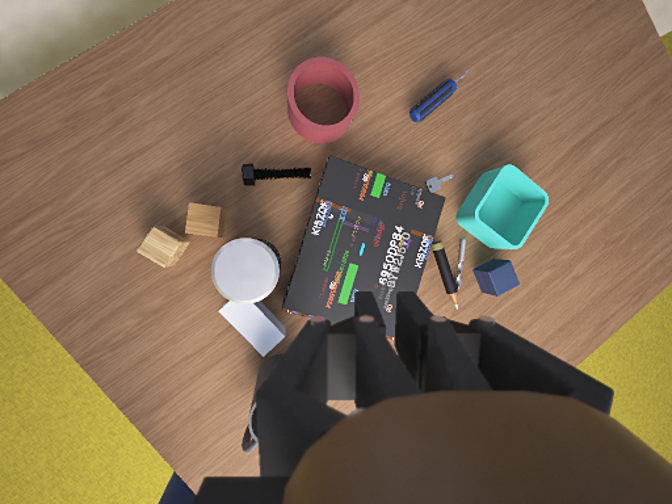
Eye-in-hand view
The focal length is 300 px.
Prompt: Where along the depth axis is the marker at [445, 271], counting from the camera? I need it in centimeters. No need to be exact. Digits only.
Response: 44

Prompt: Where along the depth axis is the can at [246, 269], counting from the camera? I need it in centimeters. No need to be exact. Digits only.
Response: 29

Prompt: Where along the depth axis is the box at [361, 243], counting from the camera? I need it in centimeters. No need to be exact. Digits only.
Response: 41

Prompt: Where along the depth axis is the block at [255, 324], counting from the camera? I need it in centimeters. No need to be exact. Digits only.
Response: 38

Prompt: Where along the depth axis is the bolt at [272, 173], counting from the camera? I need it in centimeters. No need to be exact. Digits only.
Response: 40

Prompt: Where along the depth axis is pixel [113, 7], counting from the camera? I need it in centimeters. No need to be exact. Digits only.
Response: 45

